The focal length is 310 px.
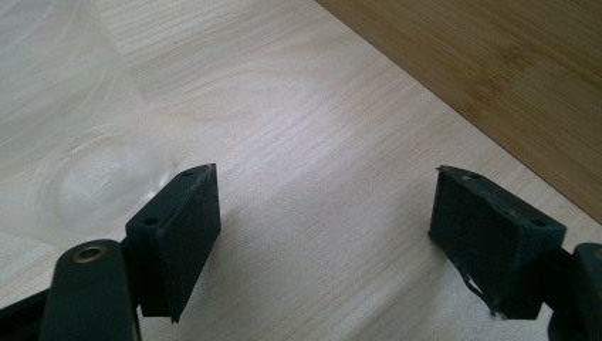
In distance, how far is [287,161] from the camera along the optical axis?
0.118 metres

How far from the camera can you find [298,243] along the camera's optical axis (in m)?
0.102

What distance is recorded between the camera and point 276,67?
0.142m

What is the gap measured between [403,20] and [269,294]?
0.117m

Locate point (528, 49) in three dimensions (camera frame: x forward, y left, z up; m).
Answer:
(0.094, -0.070, 0.037)

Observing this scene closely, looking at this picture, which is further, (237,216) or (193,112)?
(193,112)

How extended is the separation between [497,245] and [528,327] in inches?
1.37

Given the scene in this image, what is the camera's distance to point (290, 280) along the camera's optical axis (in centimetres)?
9.7

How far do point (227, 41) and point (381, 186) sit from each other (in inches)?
4.03

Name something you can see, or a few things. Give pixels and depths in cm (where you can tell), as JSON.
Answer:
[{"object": "box wall", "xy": [499, 78], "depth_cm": 10.6}, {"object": "cup", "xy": [73, 135]}]

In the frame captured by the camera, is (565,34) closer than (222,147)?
Yes

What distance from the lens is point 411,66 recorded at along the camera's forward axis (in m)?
0.135

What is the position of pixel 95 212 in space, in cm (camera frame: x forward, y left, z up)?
(10.6, 7.1, -1.4)

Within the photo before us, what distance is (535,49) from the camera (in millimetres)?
92

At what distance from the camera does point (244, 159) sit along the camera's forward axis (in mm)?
118

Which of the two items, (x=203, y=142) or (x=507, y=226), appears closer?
(x=507, y=226)

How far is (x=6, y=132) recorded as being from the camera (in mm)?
108

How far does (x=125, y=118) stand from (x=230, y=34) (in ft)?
0.216
